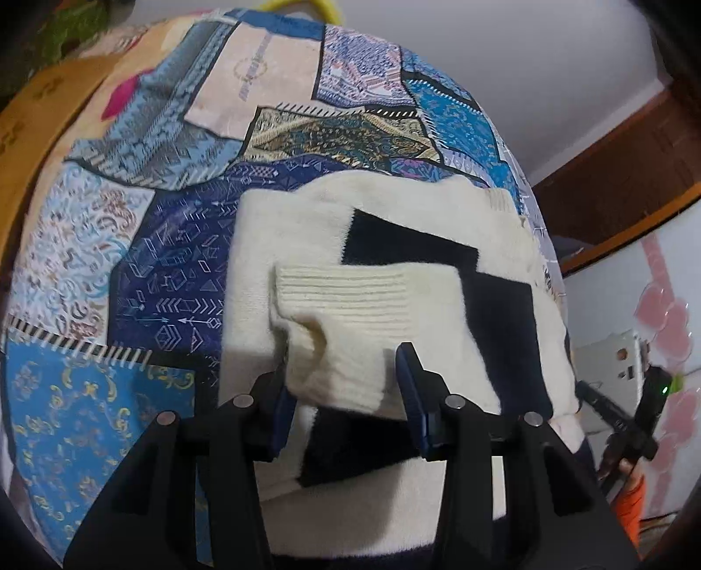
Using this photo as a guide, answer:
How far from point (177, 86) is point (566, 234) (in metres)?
2.327

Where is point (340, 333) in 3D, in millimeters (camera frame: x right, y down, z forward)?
(-5, 21, 115)

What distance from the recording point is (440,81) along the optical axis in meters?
0.450

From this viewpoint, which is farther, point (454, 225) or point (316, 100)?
point (316, 100)

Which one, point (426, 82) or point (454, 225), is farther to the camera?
point (426, 82)

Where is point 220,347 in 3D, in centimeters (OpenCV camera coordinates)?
(-6.7, 3.3, 12.5)

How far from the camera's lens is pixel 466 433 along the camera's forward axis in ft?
0.202

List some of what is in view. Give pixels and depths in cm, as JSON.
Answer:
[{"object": "ribbed cuff", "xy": [346, 298], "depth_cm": 13.1}, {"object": "bed", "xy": [132, 263], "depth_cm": 13.9}]

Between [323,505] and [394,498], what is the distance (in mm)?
36

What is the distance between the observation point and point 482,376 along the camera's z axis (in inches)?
5.90

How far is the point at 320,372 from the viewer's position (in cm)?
10.5

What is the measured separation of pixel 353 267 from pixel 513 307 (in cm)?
13.2

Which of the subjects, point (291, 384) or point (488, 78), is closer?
point (291, 384)

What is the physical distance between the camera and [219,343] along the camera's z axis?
126 mm

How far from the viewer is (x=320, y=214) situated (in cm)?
15.0

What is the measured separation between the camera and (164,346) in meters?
0.120

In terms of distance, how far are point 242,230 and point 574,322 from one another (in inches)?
61.12

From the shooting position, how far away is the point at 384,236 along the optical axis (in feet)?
0.529
